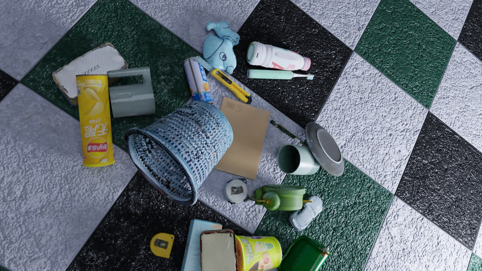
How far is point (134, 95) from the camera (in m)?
0.83
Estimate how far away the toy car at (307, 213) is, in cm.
98.8
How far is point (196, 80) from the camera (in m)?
0.93
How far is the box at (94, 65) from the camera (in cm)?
86.6
